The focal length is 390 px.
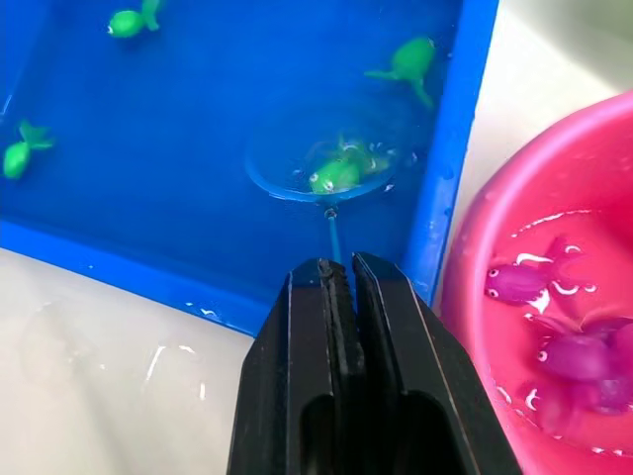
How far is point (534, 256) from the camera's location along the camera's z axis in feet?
0.529

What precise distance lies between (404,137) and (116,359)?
190 mm

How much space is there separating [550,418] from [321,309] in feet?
0.435

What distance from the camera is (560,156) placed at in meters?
0.113

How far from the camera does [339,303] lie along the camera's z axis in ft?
0.234

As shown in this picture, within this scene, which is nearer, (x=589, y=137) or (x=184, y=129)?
(x=589, y=137)

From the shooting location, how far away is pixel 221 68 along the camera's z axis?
0.208 meters

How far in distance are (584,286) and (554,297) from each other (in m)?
0.013

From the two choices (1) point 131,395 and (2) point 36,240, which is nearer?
(2) point 36,240

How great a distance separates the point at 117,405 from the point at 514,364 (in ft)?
0.644

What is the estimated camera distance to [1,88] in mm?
213

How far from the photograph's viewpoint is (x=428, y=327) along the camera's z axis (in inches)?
2.54

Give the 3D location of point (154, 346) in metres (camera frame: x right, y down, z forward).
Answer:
(-0.087, 0.060, 0.205)

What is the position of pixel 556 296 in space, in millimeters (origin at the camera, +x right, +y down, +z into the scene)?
(98, 25, 159)

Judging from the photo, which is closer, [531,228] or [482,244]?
[482,244]

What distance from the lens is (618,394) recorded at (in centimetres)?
14.1

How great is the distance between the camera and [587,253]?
16.0 centimetres

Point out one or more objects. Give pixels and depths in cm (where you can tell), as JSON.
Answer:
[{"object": "pink bucket", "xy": [495, 228], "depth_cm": 10.5}, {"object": "net", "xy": [333, 236]}]
